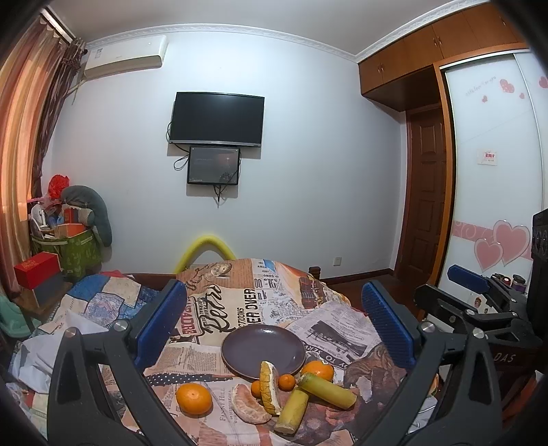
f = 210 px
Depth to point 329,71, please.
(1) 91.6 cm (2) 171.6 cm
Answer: 2
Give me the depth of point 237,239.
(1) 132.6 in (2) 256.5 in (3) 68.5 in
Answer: 3
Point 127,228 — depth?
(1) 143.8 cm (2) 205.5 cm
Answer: 1
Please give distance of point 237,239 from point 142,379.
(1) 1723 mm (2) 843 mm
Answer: 1
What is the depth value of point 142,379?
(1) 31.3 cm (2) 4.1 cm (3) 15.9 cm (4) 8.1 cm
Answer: 2
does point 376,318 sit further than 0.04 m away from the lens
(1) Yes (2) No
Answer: 1
